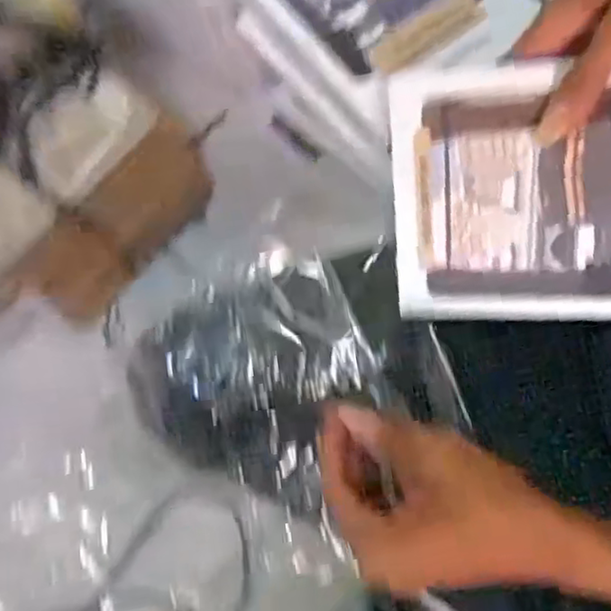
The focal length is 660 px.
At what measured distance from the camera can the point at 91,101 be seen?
486 millimetres

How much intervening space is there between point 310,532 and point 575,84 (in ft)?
1.067

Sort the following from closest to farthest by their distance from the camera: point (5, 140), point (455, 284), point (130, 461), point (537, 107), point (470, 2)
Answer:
point (537, 107) → point (455, 284) → point (470, 2) → point (5, 140) → point (130, 461)

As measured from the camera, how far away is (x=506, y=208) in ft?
1.195

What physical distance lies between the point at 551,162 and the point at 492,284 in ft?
0.251

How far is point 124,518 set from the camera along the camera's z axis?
52.7 cm

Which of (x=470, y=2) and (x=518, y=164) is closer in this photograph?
(x=518, y=164)

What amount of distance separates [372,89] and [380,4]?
6.7cm

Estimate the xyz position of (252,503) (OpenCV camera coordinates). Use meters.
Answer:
(-0.036, 0.146, 0.497)

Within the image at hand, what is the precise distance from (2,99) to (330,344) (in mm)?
276

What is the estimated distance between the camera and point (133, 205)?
516mm

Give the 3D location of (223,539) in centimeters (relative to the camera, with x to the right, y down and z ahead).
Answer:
(-5.7, 17.3, 50.0)

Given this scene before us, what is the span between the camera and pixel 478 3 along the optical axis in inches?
16.90

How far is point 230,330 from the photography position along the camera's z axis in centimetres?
43.1

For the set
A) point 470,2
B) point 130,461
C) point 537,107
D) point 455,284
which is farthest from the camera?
point 130,461

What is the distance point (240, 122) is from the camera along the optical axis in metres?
0.617

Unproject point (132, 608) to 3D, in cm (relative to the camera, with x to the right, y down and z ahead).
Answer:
(-12.3, 22.4, 50.7)

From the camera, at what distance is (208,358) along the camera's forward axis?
17.01 inches

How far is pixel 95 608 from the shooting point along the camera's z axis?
514mm

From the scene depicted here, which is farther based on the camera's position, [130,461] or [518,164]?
[130,461]

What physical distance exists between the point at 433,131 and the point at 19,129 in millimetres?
284

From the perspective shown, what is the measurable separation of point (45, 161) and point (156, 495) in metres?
0.254
